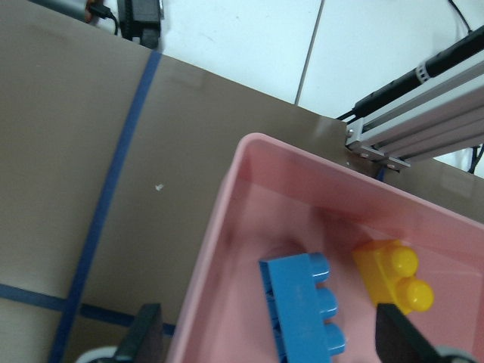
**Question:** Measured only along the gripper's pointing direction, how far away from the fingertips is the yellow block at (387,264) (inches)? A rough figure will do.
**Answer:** 6in forward.

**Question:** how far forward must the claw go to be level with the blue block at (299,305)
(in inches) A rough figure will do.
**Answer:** That'd be 5in.

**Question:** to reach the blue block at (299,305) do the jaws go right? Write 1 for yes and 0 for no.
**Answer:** 1

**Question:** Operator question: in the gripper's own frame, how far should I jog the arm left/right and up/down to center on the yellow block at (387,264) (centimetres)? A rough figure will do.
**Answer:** You'd move 11cm to the right and 3cm down.

